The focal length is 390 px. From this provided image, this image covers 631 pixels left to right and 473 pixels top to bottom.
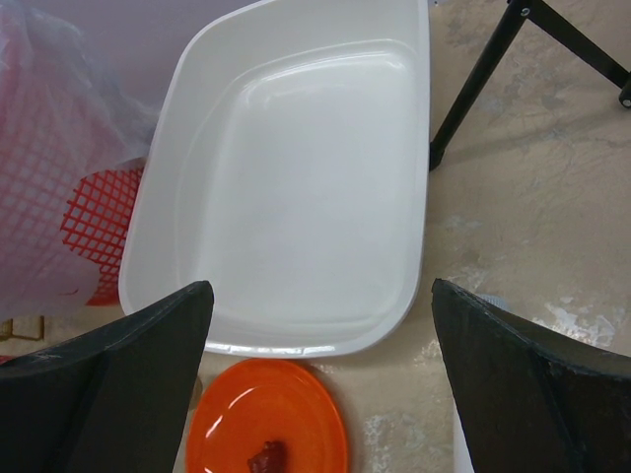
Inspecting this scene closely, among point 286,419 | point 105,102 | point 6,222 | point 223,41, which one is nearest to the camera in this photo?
point 6,222

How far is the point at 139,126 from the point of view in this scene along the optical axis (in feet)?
1.33

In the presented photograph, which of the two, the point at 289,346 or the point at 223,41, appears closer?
the point at 289,346

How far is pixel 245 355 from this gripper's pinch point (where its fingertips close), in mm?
157

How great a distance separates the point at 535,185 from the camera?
32.2 cm

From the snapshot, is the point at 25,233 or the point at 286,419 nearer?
the point at 25,233

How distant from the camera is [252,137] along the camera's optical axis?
0.46 metres

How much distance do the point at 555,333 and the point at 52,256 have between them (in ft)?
1.15

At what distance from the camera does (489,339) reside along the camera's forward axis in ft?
0.32

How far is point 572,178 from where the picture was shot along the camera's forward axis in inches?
12.33

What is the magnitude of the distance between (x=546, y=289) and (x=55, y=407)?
1.035 ft

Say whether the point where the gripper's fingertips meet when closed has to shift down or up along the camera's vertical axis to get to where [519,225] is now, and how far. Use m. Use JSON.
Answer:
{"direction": "up", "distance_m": 0.032}

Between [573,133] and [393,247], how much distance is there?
0.587 ft

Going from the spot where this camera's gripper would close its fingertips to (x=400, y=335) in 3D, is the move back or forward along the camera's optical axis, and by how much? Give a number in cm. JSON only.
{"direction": "forward", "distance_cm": 17.4}

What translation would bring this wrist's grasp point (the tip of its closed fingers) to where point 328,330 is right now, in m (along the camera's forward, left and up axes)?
(0.190, -0.006, -0.059)

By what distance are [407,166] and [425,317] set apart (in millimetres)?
144

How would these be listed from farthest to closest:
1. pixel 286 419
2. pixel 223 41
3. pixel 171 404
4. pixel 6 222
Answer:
pixel 223 41 > pixel 286 419 > pixel 6 222 > pixel 171 404

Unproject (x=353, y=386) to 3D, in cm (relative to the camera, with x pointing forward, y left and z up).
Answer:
(32.4, -2.5, -12.1)

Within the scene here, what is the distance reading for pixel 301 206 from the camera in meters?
0.40

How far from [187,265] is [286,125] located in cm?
19.1

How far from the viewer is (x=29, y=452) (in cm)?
6.2

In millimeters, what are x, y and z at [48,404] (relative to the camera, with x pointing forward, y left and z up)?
(63, 45, -27)

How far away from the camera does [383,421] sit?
12.08 inches

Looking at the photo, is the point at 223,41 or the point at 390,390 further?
the point at 223,41

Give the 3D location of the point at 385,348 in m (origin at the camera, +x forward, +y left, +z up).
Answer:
(0.325, -0.052, -0.089)

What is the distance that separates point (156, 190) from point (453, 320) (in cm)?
35.4

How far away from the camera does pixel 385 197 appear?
0.37m
